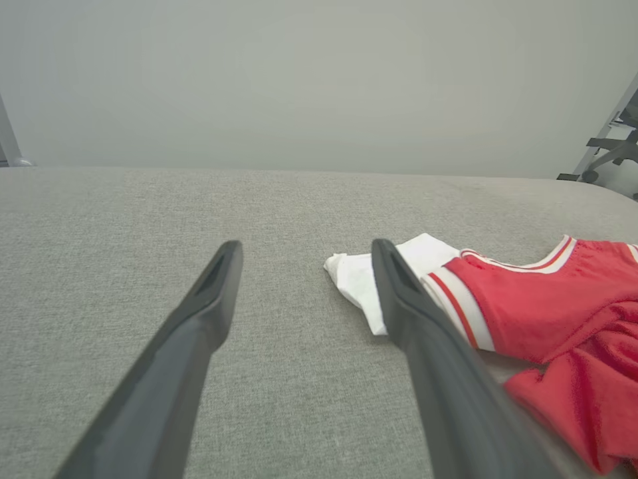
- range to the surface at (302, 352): 7.4 inches
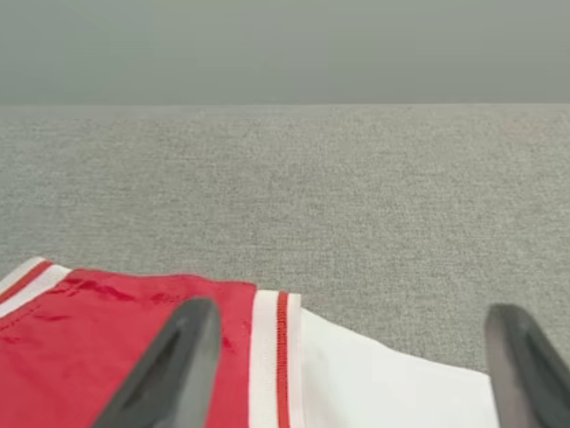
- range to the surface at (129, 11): 20.8 inches
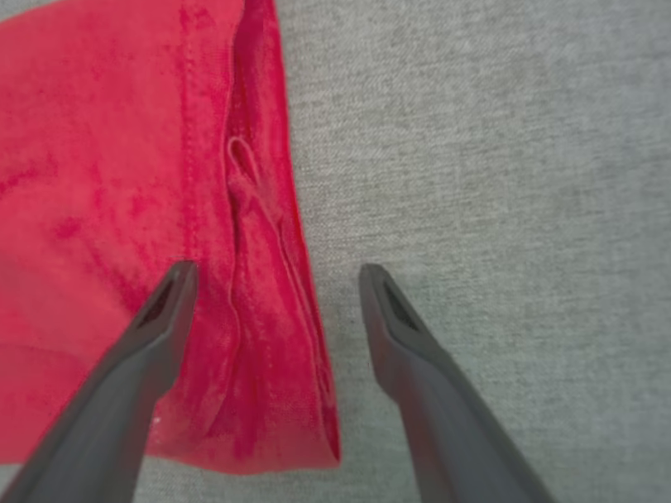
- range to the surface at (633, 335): 4.1 inches
